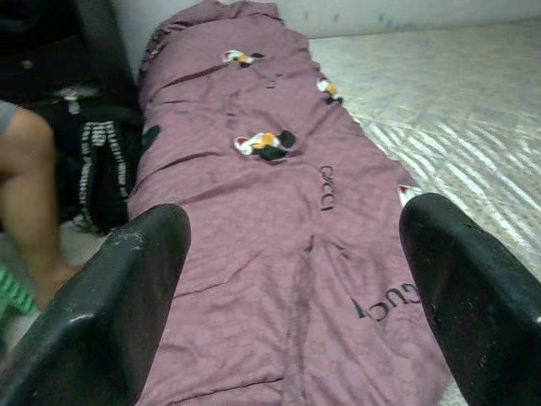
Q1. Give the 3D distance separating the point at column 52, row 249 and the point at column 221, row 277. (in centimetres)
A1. 58.8 centimetres.

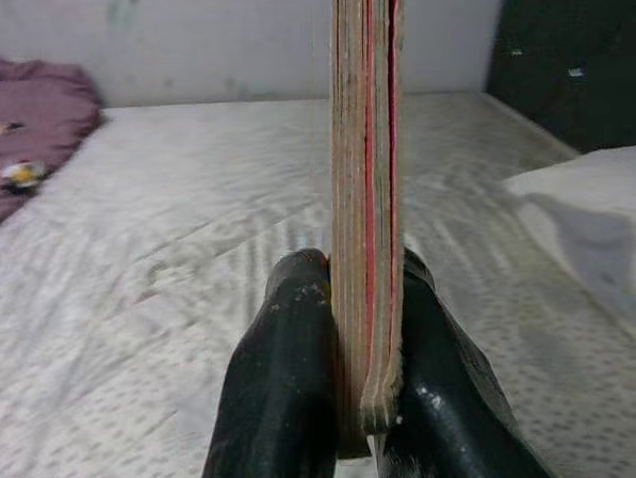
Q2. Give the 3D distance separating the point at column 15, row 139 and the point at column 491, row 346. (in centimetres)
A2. 112.1 centimetres.

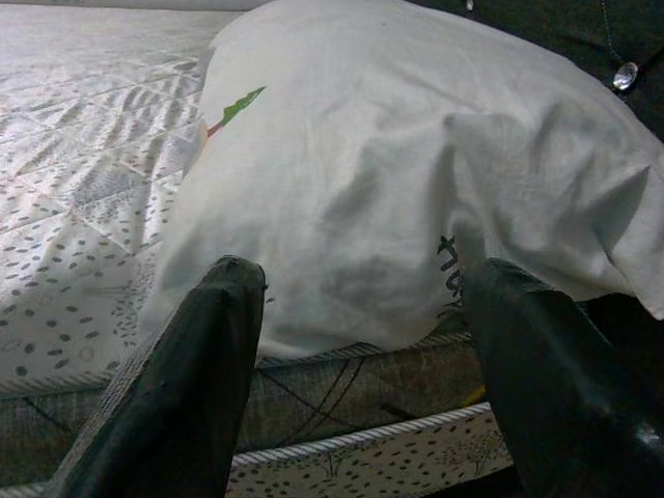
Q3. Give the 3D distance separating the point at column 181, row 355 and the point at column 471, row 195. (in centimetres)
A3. 20.2 centimetres.

